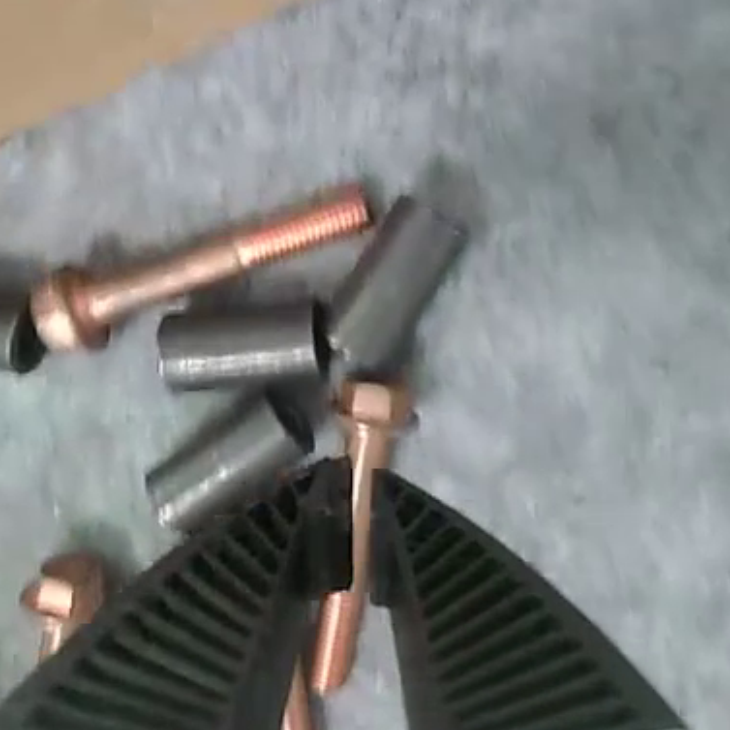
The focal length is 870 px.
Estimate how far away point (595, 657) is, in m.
0.09
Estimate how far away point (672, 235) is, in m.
0.19
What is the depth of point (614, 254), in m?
0.19
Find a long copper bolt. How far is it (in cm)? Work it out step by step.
Location: (76, 306)
Edge pixels: (35, 320), (370, 222)
Size in the image = √((370 − 35)² + (320 − 222)²) = 349 px
Physical size ≈ 7.4 cm
Depth = focal length × physical size ÷ size in the image = 870 × 7.4 ÷ 349 = 18.4 cm
